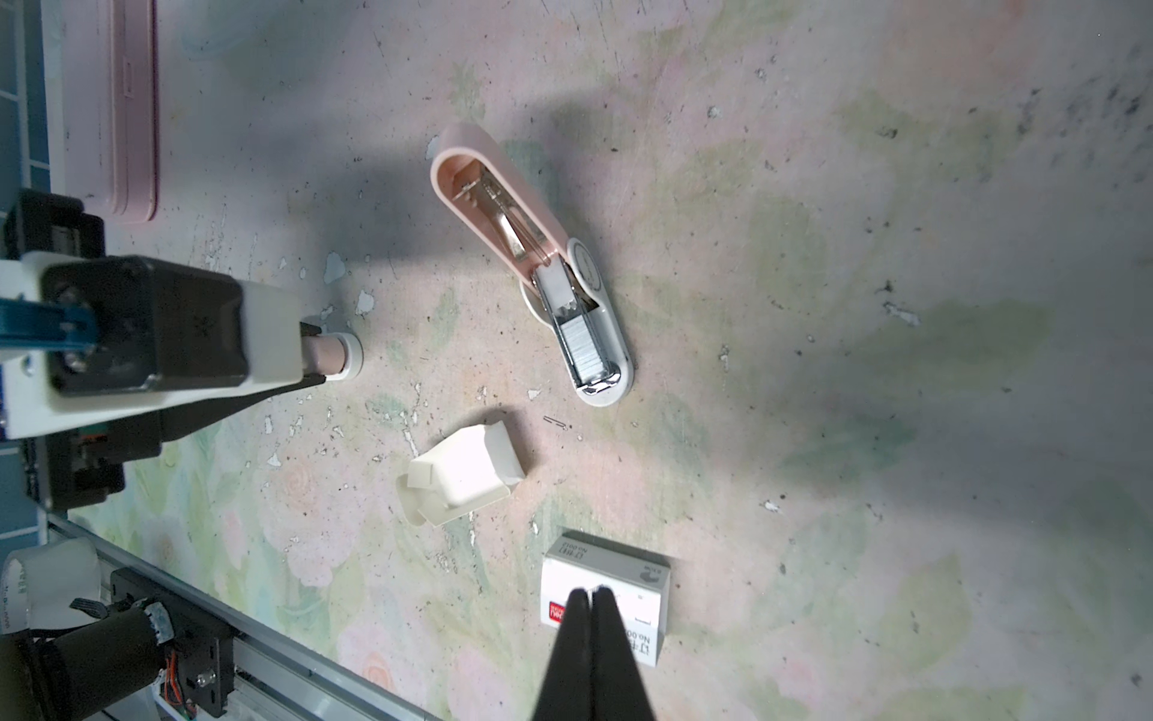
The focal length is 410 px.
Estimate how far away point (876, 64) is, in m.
0.139
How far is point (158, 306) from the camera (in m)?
0.099
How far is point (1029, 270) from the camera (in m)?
0.126
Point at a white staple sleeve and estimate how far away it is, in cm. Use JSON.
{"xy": [629, 577], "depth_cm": 16.9}
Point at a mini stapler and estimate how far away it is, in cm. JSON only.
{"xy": [548, 275], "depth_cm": 17.2}
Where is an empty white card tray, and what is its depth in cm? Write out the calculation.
Position in the image: (464, 475)
Endpoints: (442, 440), (473, 510)
Apparent span = √((473 - 442)² + (510 - 440)²) = 77 px
Real span ≈ 3.8 cm
Distance = focal length × real span / apparent span = 410 × 3.8 / 77 = 20.2 cm
